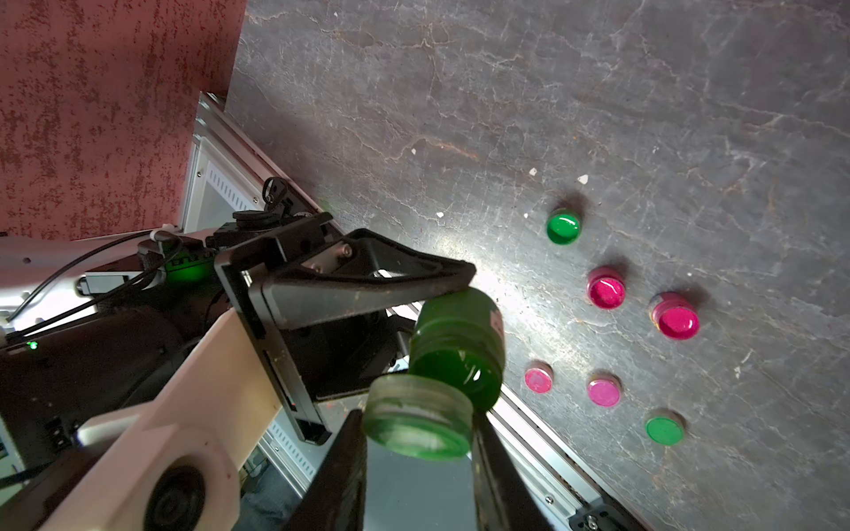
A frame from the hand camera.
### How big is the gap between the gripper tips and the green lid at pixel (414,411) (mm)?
19 mm

